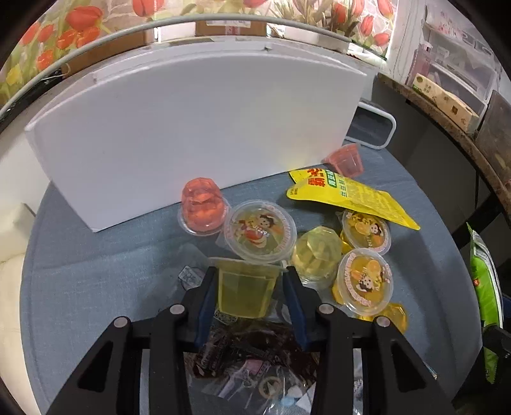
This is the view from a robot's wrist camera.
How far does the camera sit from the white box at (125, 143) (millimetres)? 100 millimetres.
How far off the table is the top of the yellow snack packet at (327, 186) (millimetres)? 37 millimetres.
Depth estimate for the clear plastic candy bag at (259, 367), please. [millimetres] 93 millimetres.
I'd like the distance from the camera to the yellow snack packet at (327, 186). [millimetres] 148 millimetres.
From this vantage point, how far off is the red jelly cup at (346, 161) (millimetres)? 189 millimetres.
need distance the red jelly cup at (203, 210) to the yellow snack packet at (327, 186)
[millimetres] 99 millimetres.
